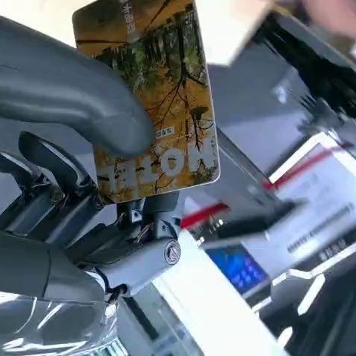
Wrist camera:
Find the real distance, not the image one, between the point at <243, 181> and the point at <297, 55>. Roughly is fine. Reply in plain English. My estimate is 1.0 metres.
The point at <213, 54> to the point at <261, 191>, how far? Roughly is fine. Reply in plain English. About 1.0 metres, straight-line.
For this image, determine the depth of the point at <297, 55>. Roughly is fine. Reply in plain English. Estimated at 2.0 metres.
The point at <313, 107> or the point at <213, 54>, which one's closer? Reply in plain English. Looks like the point at <213, 54>.
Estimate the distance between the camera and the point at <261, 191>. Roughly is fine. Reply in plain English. The point at <261, 191> sits about 1.5 metres away.
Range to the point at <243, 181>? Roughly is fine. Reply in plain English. 1.5 metres from the camera.
